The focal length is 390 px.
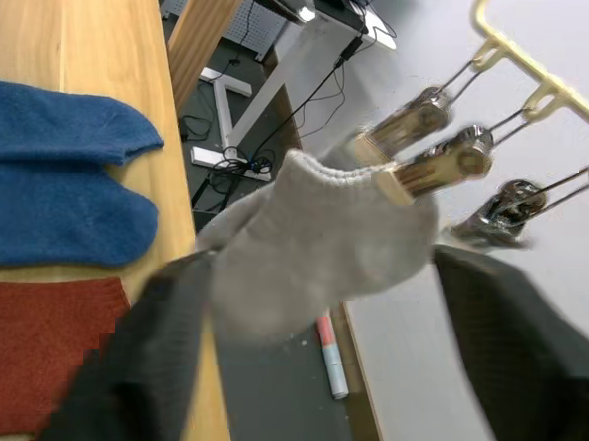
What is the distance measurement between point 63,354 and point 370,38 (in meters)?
1.165

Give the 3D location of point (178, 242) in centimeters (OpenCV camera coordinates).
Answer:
(-10.0, 1.9, 33.7)

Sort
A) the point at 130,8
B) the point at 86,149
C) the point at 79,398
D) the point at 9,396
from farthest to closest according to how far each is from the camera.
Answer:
the point at 130,8
the point at 86,149
the point at 9,396
the point at 79,398

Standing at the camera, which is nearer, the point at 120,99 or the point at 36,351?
the point at 36,351

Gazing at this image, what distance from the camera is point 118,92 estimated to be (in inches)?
15.60

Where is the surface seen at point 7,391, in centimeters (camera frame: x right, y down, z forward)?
(-16.6, 9.9, 22.2)

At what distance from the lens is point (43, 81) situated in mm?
351

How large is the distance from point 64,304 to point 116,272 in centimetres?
4.5

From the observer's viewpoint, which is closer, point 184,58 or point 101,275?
point 101,275

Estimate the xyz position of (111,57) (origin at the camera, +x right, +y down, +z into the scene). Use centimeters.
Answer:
(-19.9, -17.7, 41.8)

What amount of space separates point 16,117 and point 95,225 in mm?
107

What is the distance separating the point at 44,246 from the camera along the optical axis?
10.21 inches

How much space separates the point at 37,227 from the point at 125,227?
63 millimetres

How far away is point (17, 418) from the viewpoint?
8.67 inches

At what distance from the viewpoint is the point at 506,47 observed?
15.1 cm

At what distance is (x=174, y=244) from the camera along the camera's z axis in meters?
0.334

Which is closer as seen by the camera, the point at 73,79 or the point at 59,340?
the point at 59,340

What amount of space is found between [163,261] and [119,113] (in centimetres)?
15.1

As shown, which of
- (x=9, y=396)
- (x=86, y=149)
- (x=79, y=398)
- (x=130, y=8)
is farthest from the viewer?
(x=130, y=8)

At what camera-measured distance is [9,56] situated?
13.53 inches

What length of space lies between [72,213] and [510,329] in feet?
0.974

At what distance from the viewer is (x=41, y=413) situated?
0.229m

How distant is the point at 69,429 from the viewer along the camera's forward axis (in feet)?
0.198
